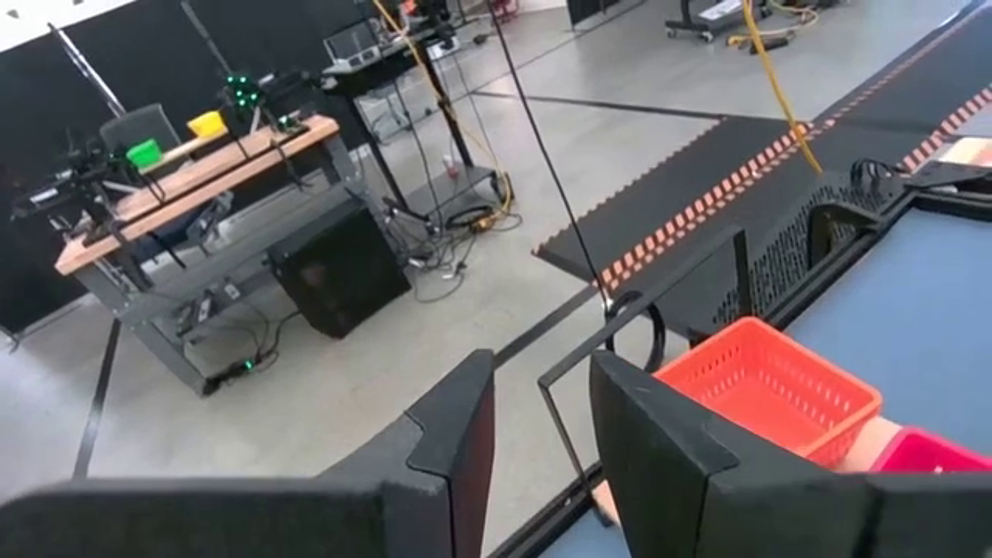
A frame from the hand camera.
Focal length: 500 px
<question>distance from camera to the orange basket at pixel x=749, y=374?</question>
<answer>40.7 cm</answer>
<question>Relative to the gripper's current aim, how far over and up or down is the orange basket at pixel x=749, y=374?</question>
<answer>Right 19.2 cm, down 15.3 cm</answer>
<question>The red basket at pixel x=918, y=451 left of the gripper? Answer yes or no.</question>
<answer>No</answer>
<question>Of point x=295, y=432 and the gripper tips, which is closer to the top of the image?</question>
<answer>The gripper tips</answer>
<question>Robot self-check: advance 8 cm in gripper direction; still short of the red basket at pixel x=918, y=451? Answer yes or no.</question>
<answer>Yes</answer>
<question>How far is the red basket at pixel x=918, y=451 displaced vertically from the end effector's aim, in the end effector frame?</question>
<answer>Down 13.6 cm</answer>
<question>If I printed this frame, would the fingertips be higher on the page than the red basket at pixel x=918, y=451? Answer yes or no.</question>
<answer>Yes</answer>
